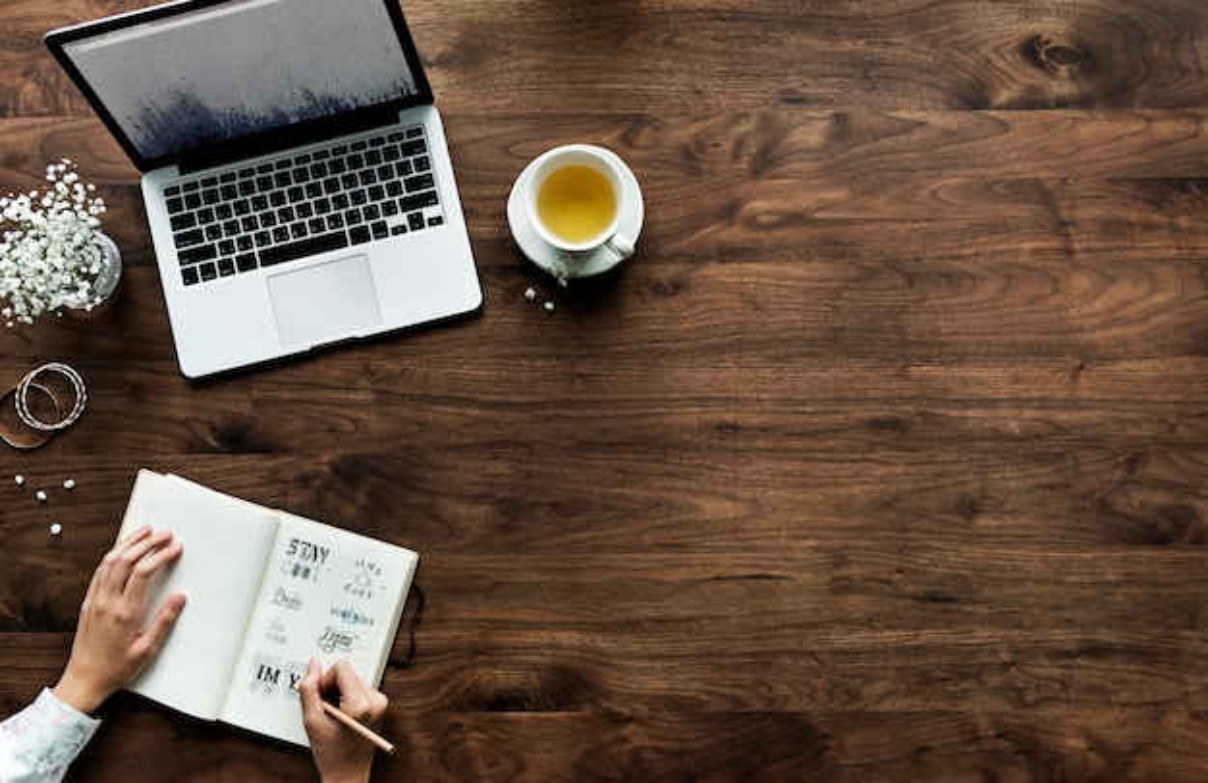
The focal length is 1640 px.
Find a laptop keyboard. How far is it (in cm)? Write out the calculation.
Pixel: (303, 205)
Edges: (172, 236), (431, 174)
Size in the image = sqrt((431 - 172)**2 + (236 - 174)**2) = 266 px
Real size ~ 26.9 cm
Depth = focal length * real size / size in the image = 1640 * 26.9 / 266 = 165.8 cm
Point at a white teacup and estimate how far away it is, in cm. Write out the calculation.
Pixel: (577, 203)
Edges: (560, 147), (591, 255)
Size in the image = sqrt((591 - 560)**2 + (255 - 147)**2) = 112 px
Real size ~ 11.3 cm
Depth = focal length * real size / size in the image = 1640 * 11.3 / 112 = 165.5 cm
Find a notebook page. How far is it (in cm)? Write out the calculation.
Pixel: (203, 583)
Edges: (197, 716), (201, 486)
Size in the image = sqrt((201 - 197)**2 + (716 - 486)**2) = 230 px
Real size ~ 23.1 cm
Depth = focal length * real size / size in the image = 1640 * 23.1 / 230 = 164.7 cm
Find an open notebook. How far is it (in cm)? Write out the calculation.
Pixel: (261, 606)
Edges: (122, 537), (392, 645)
Size in the image = sqrt((392 - 122)**2 + (645 - 537)**2) = 291 px
Real size ~ 29.2 cm
Depth = focal length * real size / size in the image = 1640 * 29.2 / 291 = 164.6 cm
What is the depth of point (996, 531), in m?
1.662
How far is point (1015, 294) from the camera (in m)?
1.682
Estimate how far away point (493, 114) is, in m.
1.693
